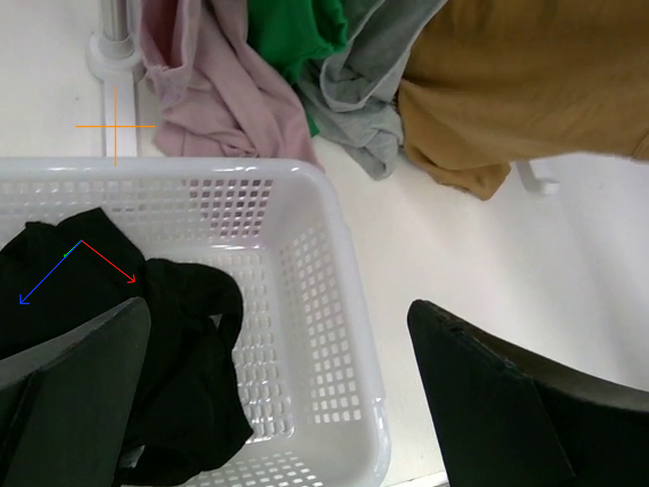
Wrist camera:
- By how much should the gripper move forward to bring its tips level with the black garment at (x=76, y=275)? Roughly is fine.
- Approximately 107 mm
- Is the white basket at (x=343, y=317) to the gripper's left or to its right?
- Right
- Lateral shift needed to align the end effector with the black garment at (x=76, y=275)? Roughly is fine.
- Left 148 mm
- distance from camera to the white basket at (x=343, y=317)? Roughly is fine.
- Approximately 346 mm
